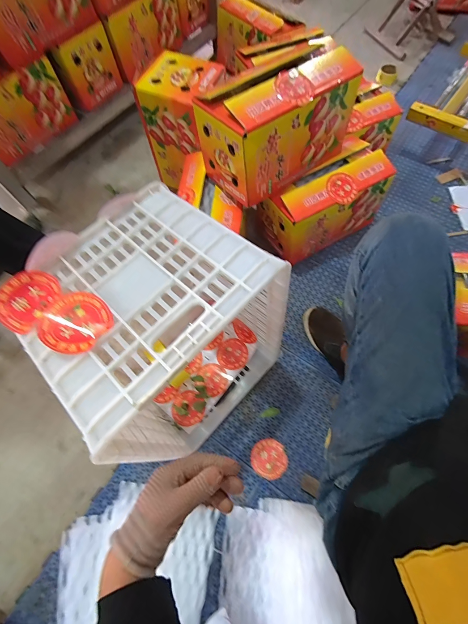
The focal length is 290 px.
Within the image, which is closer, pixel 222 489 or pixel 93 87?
pixel 222 489

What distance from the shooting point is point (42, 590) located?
64.2 cm

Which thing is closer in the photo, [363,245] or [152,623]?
[152,623]

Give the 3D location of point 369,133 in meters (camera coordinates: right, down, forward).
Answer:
(0.439, -0.576, 0.927)

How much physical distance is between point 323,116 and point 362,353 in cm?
57.9

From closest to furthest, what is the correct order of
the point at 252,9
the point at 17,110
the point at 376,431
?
the point at 376,431
the point at 17,110
the point at 252,9

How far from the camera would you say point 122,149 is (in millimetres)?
1225

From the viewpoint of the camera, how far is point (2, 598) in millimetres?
652

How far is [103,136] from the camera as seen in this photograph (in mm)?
1259

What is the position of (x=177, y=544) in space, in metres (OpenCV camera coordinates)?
(-0.122, 0.501, 0.617)

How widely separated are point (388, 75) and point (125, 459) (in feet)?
5.844

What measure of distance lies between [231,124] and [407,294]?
0.476 metres

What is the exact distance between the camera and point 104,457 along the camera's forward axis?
1.064 ft

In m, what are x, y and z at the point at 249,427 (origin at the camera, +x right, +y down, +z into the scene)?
(0.041, 0.301, 0.748)

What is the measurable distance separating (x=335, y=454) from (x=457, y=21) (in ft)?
7.666

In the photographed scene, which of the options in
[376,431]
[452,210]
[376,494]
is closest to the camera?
[376,494]

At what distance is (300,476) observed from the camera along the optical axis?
0.693m

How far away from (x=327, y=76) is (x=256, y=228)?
0.435 metres

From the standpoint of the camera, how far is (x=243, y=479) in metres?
0.697

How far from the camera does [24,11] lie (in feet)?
2.603

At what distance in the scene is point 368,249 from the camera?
0.451 meters

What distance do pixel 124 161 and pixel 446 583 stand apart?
4.625 ft
